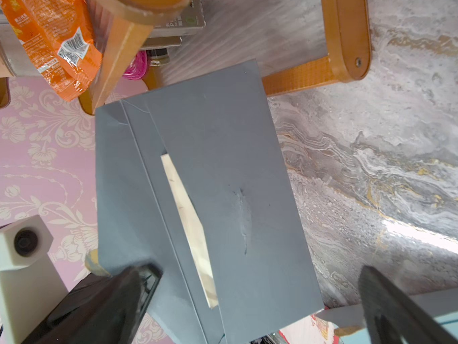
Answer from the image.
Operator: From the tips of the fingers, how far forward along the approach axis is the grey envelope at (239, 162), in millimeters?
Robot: approx. 87 millimeters
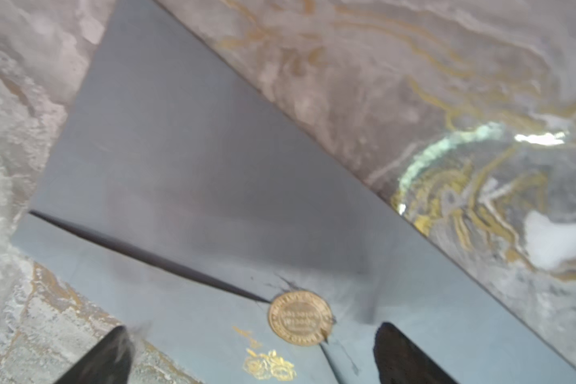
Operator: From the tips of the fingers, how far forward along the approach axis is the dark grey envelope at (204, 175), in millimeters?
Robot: approx. 26 millimeters
